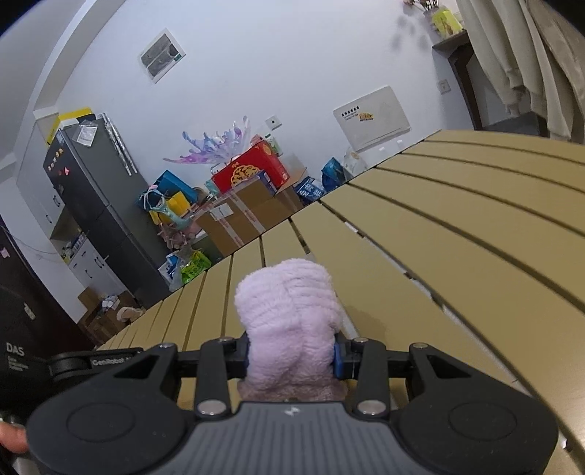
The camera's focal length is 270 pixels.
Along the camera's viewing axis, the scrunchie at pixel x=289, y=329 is 11 cm out.
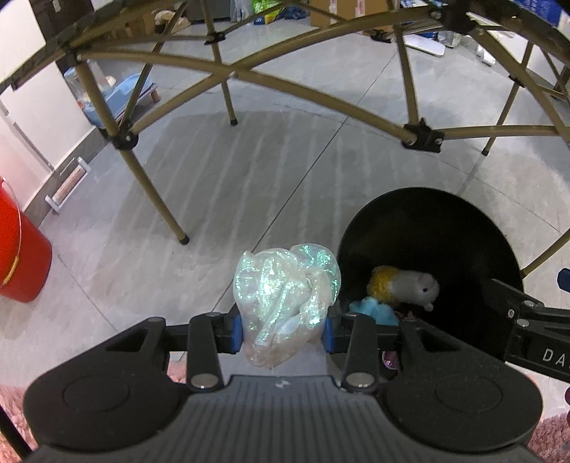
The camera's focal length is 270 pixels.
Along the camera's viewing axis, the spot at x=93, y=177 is 75 cm out.
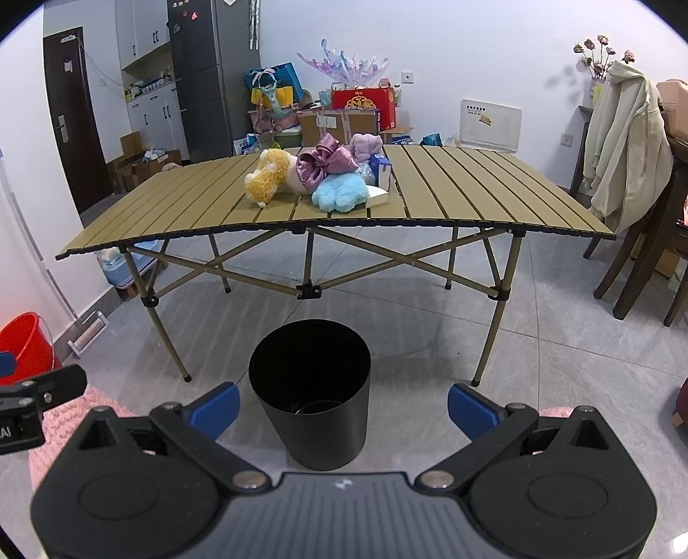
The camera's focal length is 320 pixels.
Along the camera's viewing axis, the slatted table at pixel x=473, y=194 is 54 cm out.
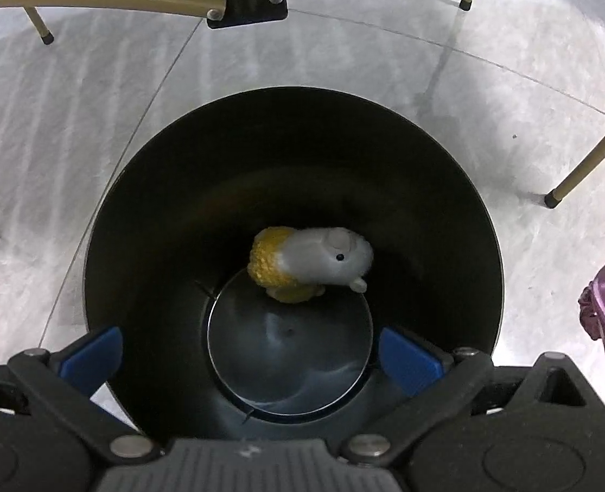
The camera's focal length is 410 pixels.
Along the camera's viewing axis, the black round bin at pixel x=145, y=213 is 24 cm out.
